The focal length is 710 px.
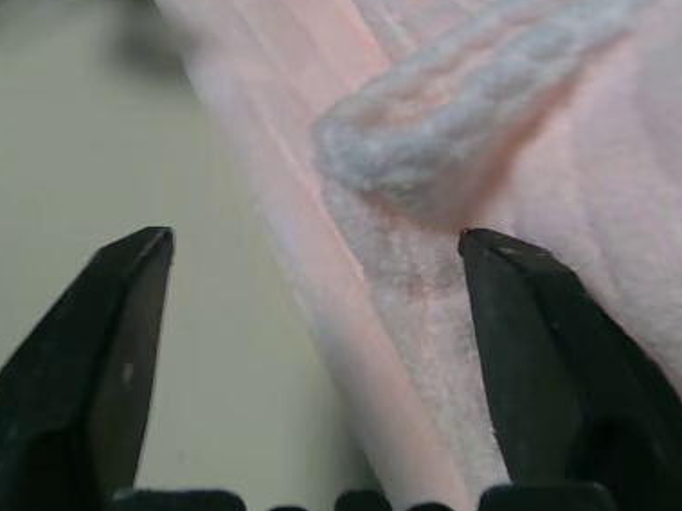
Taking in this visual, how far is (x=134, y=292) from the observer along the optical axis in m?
0.098

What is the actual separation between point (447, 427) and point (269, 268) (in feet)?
0.206

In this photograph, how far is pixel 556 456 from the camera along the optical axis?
0.298ft

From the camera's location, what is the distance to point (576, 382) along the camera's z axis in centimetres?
8.7

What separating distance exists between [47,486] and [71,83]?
0.220m

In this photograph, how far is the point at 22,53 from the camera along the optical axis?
28.3cm

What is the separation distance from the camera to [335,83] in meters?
0.200

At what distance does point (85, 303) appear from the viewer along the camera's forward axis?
9.2 centimetres

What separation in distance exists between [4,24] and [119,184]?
145mm

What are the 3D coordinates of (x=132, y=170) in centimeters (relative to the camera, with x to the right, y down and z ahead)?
(-6.7, -2.7, 22.2)

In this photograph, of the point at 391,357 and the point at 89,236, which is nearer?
the point at 391,357

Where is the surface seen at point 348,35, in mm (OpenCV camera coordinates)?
(2, -65, 207)

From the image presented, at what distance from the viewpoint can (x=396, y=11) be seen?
0.657ft

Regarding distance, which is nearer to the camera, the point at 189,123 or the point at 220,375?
the point at 220,375

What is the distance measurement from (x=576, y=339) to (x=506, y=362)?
0.055 feet

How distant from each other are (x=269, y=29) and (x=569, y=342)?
159 millimetres

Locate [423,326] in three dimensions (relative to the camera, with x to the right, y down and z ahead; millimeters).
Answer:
(17, 15, 157)

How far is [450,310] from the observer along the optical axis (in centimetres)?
15.6

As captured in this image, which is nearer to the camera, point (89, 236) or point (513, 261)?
point (513, 261)

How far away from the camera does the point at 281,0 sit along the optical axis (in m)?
0.223

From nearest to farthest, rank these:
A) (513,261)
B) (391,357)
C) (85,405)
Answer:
(85,405), (513,261), (391,357)

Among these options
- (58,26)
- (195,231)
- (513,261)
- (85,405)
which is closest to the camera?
(85,405)

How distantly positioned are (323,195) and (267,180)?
25 millimetres
